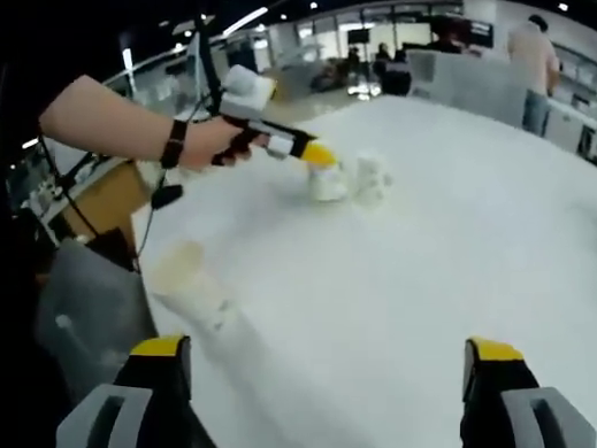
**Question:** Tell me the distance from the viewpoint to the spot at pixel (177, 240).
**Answer:** 16.9 in

**Question:** Compute the depth of the spot at pixel (176, 131) in camera coordinates.
**Answer:** 11.3 in

**Question:** Estimate the camera's range to the spot at pixel (441, 389).
**Answer:** 6.3 in

**Question:** How far is the spot at pixel (277, 416) away from the spot at pixel (176, 131)?
**Answer:** 14.1 in

**Question:** Taking depth into account, what's the distance between the spot at pixel (441, 389) and the spot at pixel (177, 240)?
**Answer:** 18.5 in

**Question:** From this vantage point, how far off is the spot at pixel (292, 252)?
**Answer:** 13.6 in

**Question:** Calculate the distance from the spot at pixel (284, 86) to the spot at pixel (419, 98).
**Answer:** 137.7 in

